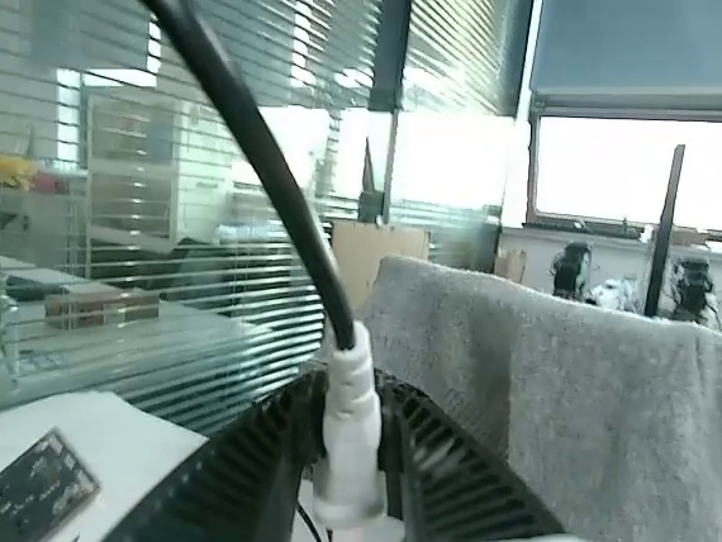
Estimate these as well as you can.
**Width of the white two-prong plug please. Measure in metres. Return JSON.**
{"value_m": 0.012}

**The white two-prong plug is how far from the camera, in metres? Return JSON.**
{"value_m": 0.116}

